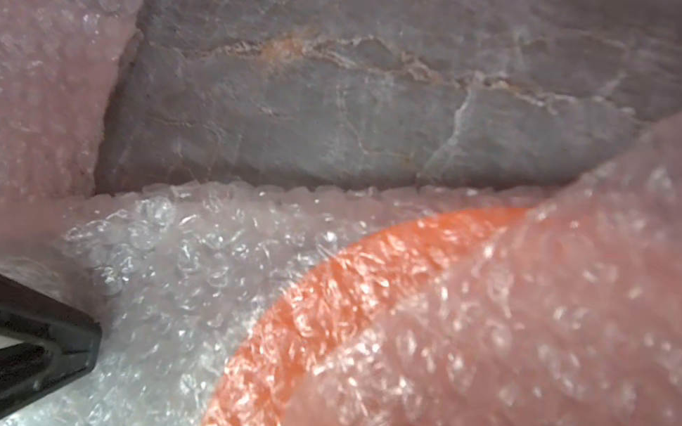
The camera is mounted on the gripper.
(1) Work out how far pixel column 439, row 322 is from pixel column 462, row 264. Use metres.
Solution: 0.014 metres
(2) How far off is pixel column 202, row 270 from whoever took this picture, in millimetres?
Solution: 146 millimetres
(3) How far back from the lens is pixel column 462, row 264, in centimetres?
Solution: 11.6 centimetres
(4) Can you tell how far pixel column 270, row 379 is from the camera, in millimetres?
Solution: 117 millimetres
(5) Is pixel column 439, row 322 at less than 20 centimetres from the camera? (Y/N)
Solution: Y
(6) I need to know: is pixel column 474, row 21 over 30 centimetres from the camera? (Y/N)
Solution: N
